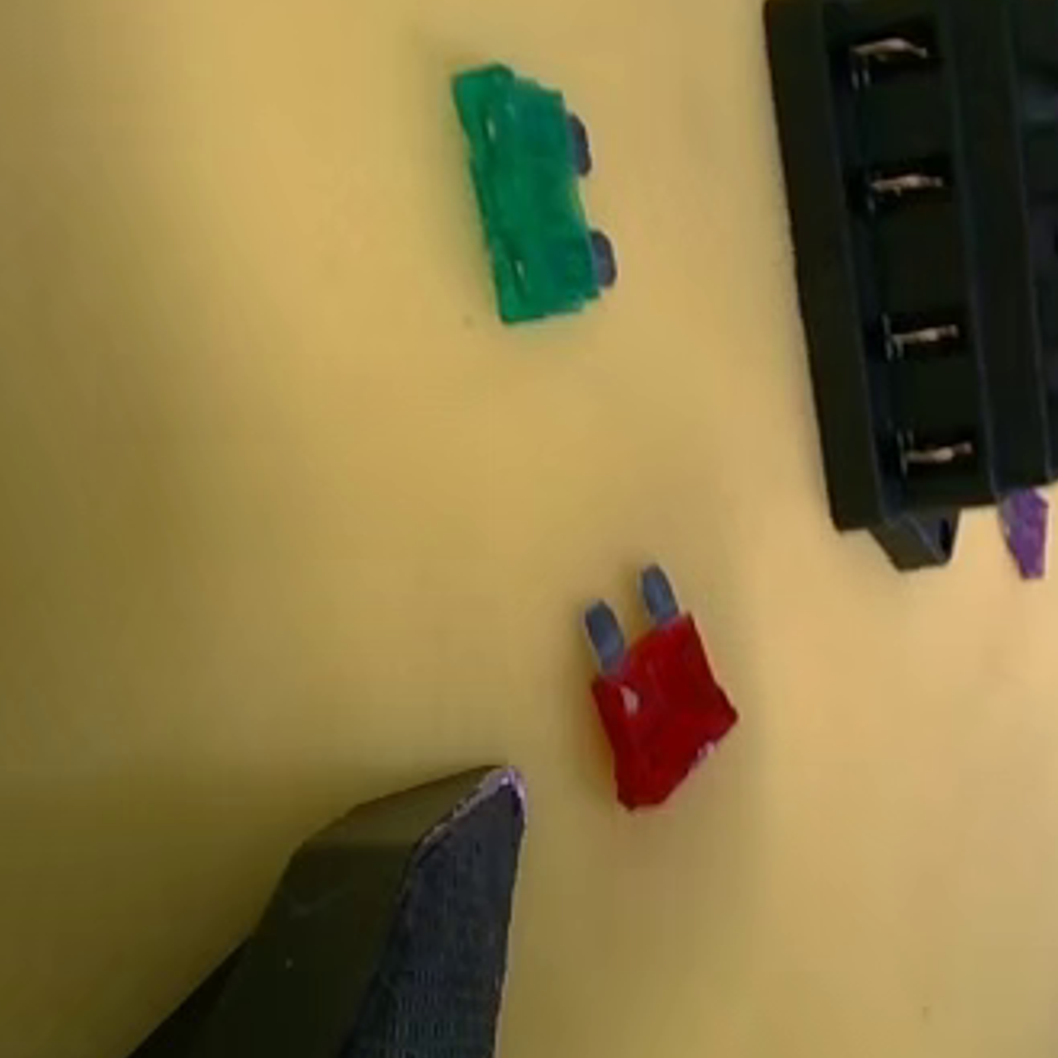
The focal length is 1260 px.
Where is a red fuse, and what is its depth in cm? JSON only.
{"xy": [667, 712], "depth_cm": 12.2}
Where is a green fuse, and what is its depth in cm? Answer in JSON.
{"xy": [532, 149], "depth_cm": 10.5}
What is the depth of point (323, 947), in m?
0.065
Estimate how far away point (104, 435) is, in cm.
7.3
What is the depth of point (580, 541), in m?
0.116
